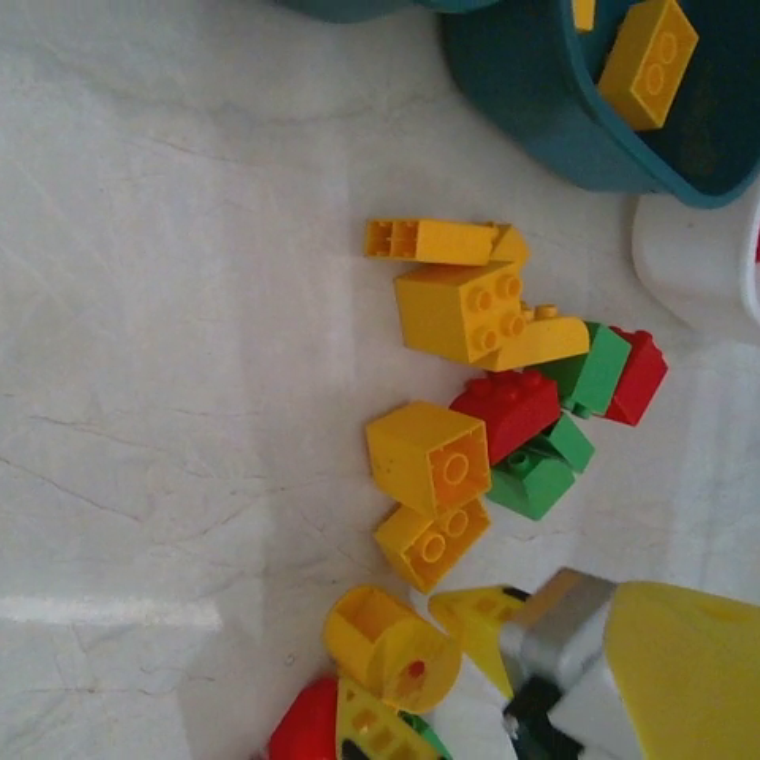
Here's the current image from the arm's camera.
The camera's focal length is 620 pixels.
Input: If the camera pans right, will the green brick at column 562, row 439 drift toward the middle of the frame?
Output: Yes
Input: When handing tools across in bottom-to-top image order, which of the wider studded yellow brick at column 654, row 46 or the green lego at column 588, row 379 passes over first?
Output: The green lego
